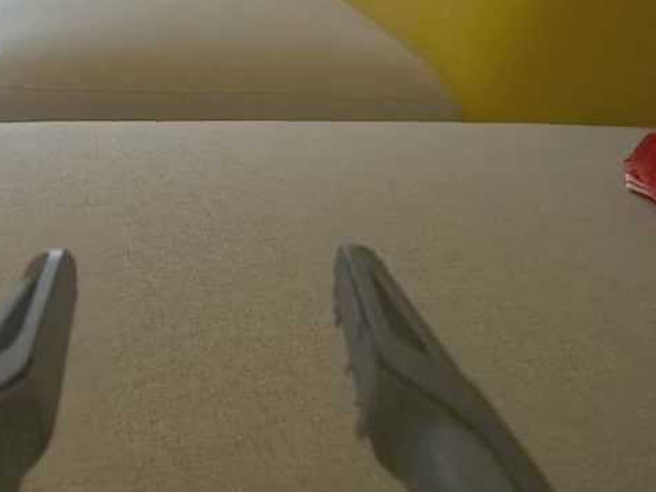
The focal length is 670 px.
From the camera, the surface at (390, 239) is more distant than the surface at (172, 457) by 14.0 cm.
Going straight from the surface at (202, 250) to the surface at (602, 168) covers 32.7 cm.
The photo places the surface at (315, 246) at a depth of 35.6 cm.
The depth of the surface at (491, 243) is 39.5 cm.
